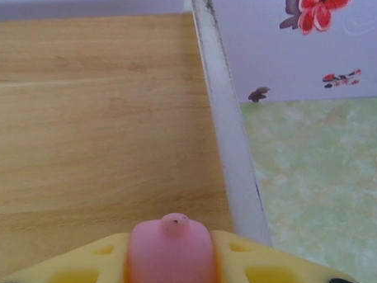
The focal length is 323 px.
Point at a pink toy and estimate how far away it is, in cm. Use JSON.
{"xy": [171, 269], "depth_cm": 7.2}
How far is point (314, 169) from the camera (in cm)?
51.2
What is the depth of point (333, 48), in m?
0.482
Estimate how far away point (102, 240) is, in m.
0.084
